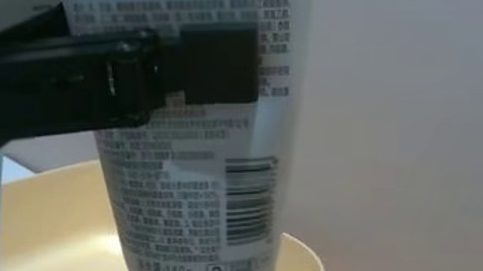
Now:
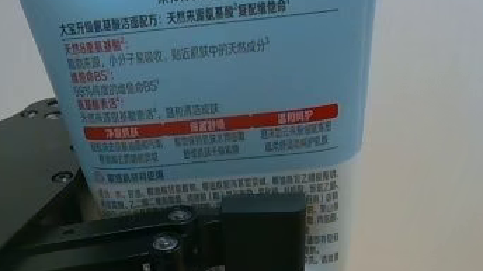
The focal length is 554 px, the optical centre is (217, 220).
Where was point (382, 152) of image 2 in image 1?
[354, 89]
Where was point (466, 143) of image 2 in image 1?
[430, 76]
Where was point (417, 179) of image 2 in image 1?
[386, 113]
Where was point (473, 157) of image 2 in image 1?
[436, 90]
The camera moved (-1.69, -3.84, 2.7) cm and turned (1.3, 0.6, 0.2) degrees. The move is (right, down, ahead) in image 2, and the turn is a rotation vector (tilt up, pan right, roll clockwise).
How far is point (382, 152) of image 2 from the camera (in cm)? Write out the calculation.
In image 1: (354, 89)
Lens distortion: small
Corrected for the turn = (354, 89) rotated by (-1.3, -0.6, -0.2) degrees = (347, 102)
Parallax in y = 102 − 152 = -50 px
Pixels from centre = 102 − 220 = -118 px
Depth = (focal length × move down − pixels from centre × move ahead) / parallax = (554 × (-3.84) − (-118) × 2.7) / (-50) = (-2127.36 − (-318.6)) / (-50) = -1808.76 / (-50) = 36.2 cm
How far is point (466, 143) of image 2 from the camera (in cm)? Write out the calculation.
In image 1: (430, 76)
Lens distortion: small
Corrected for the turn = (430, 76) rotated by (-1.3, -0.6, -0.2) degrees = (422, 89)
Parallax in y = 89 − 143 = -54 px
Pixels from centre = 89 − 220 = -131 px
Depth = (focal length × move down − pixels from centre × move ahead) / parallax = (554 × (-3.84) − (-131) × 2.7) / (-54) = (-2127.36 − (-353.7)) / (-54) = -1773.66 / (-54) = 32.8 cm
